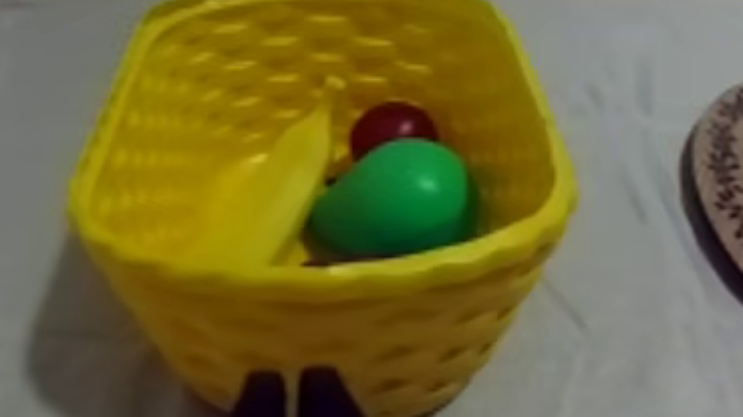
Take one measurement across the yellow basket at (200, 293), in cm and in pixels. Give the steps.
Real size ≈ 17.7 cm
Edge pixels: (77, 165), (567, 225)
Size in the image = √((567 - 77)² + (225 - 165)²) = 494 px
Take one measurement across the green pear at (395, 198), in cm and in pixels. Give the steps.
Real size ≈ 7.8 cm
Edge pixels: (308, 221), (468, 180)
Size in the image = √((468 - 308)² + (221 - 180)²) = 165 px
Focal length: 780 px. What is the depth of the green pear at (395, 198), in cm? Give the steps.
Distance from the camera = focal length × real size / size in the image = 780 × 7.8 / 165 = 36.9 cm
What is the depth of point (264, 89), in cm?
42.6
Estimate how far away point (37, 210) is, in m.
0.436
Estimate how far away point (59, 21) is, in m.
0.645
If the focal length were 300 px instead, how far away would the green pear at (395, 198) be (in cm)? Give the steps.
Distance from the camera = focal length × real size / size in the image = 300 × 7.8 / 165 = 14.2 cm
